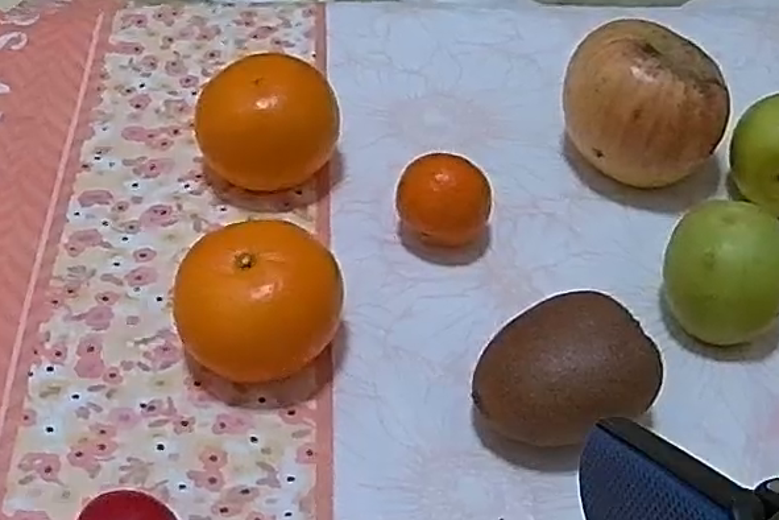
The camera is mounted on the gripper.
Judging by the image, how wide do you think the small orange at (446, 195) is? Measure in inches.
1.4

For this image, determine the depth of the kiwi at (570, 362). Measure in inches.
11.8

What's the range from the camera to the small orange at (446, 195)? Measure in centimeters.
36.5

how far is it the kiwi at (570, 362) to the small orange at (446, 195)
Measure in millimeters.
89

